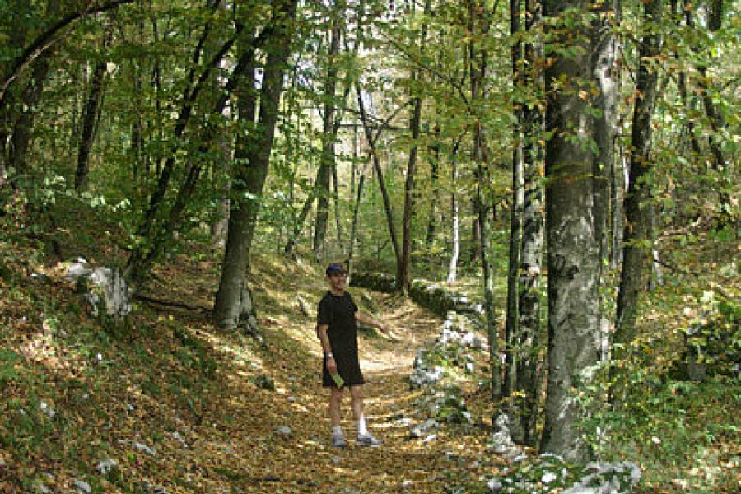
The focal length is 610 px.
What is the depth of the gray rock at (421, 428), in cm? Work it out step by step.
Edges: (409, 435), (437, 423)
Physical size ≈ 37.8 cm
Apparent size = sqrt((437 - 409)^2 + (435 - 423)^2) = 30 px
Distance from the camera = focal length * physical size / apparent size = 610 * 37.8 / 30 = 768.6 cm
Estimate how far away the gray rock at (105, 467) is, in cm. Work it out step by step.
Edges: (96, 465), (117, 465)
Physical size ≈ 14.5 cm
Apparent size = 117 - 96 = 21 px
Distance from the camera = focal length * physical size / apparent size = 610 * 14.5 / 21 = 421.2 cm
